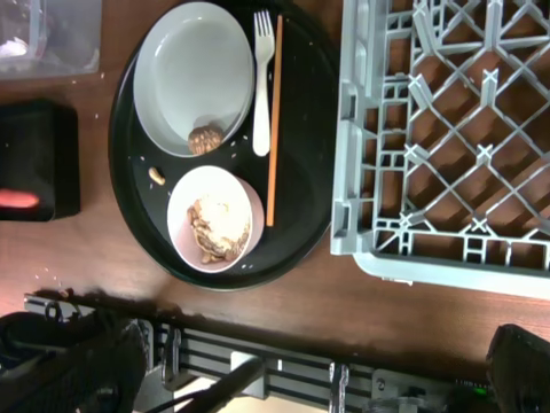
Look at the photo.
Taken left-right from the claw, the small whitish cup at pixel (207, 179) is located 13.2 centimetres to the left.
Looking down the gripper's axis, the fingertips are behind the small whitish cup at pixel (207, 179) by 34.0 centimetres.
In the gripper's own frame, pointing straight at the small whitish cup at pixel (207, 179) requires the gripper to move down.
